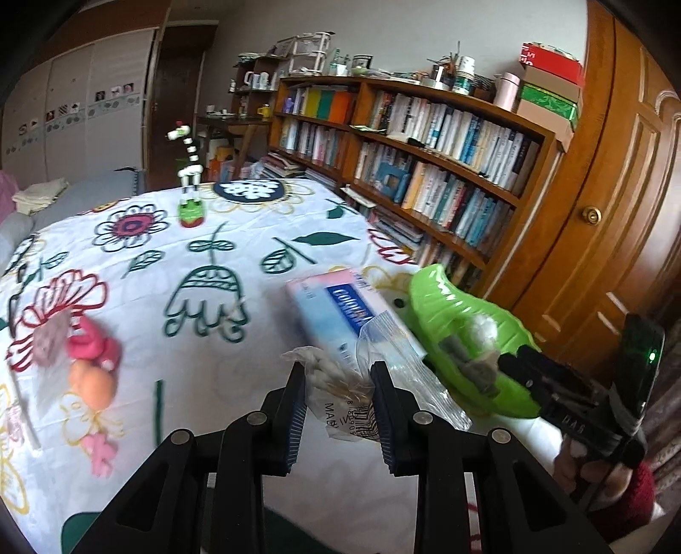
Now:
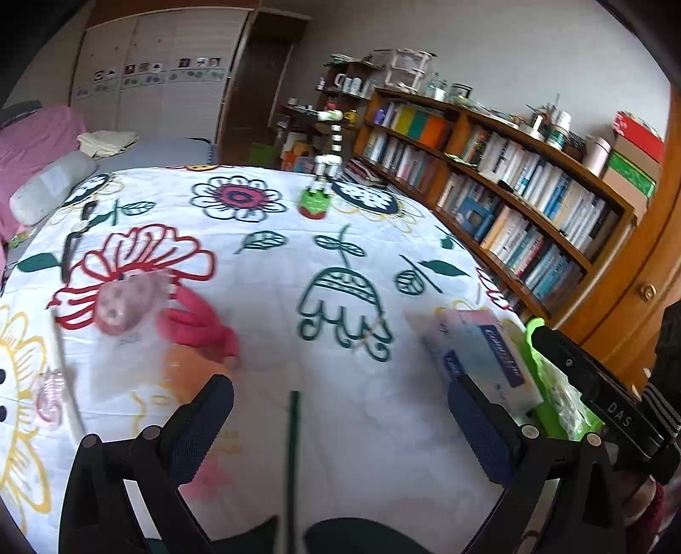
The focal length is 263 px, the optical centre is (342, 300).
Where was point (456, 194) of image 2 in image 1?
[370, 162]
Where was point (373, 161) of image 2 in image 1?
[290, 149]
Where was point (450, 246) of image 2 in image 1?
[339, 215]
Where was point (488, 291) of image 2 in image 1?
[381, 249]
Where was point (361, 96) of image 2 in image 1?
[270, 90]
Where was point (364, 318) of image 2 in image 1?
[222, 307]
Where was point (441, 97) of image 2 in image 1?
[343, 72]
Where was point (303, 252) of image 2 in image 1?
[176, 261]
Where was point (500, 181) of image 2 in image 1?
[410, 139]
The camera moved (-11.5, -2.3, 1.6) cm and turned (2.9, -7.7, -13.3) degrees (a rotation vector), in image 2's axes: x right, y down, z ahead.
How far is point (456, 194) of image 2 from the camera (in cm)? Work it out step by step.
Match in image 1: (370, 162)
Lens distortion: too large to triangulate
Estimated depth ~ 106.2 cm
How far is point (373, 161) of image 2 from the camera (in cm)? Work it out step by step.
Match in image 1: (290, 149)
Lens distortion: too large to triangulate
Estimated depth ~ 152.9 cm
